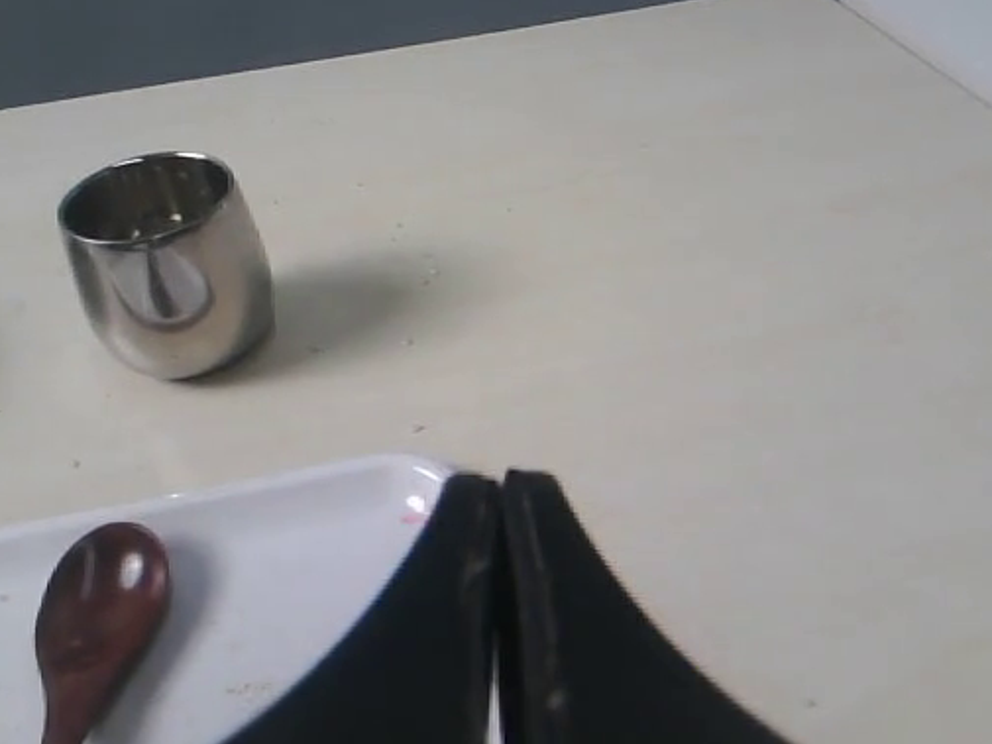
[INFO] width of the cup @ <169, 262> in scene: 0.070m
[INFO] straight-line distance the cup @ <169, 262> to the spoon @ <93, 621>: 0.127m
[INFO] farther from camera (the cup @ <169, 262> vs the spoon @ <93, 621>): The cup
